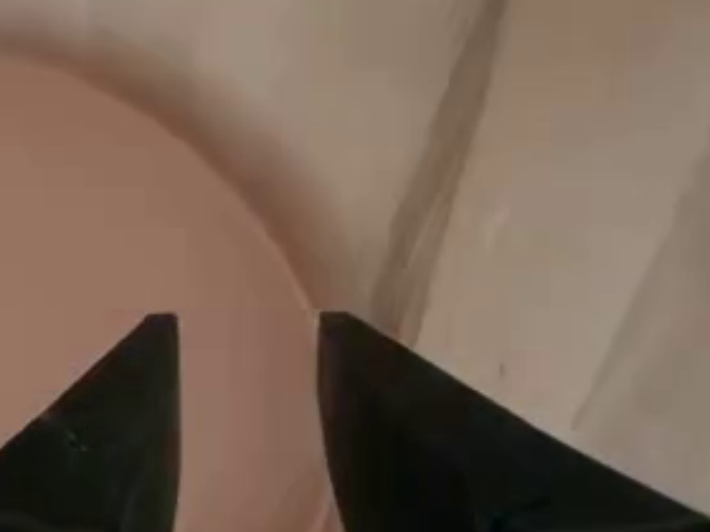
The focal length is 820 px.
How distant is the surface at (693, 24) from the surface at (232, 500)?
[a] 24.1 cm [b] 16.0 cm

b

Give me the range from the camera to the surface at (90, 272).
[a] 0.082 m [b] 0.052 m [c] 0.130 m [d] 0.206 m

d

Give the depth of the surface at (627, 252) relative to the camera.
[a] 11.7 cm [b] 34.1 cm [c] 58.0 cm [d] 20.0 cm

d

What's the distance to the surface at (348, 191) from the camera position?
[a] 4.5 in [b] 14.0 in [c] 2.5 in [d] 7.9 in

d

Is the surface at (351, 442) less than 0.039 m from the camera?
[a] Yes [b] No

b

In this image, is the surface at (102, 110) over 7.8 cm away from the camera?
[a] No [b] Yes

b

